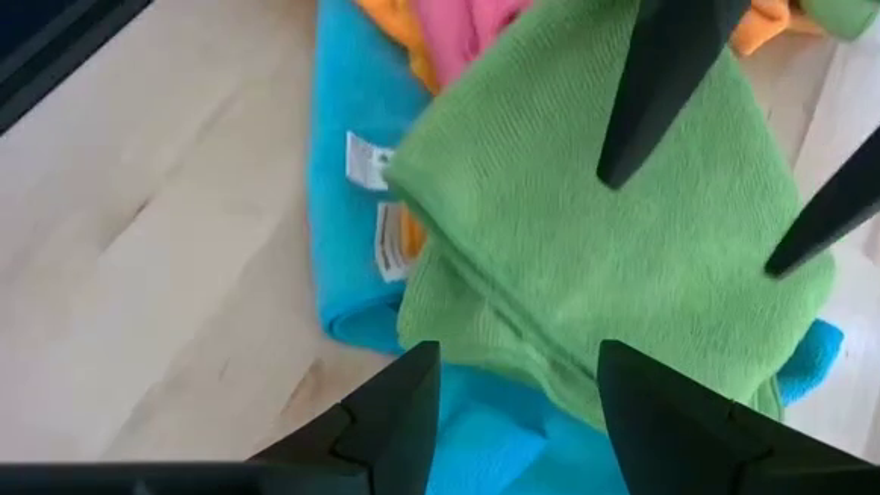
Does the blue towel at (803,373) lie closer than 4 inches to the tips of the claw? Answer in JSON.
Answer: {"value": false}
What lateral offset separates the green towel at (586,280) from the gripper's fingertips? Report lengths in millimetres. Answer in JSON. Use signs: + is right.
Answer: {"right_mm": 28}
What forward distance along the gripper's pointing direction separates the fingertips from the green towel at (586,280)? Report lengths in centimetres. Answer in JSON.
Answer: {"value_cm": 7.0}
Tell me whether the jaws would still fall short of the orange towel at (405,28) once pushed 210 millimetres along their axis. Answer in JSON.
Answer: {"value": false}
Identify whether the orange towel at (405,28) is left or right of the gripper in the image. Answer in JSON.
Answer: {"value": "left"}
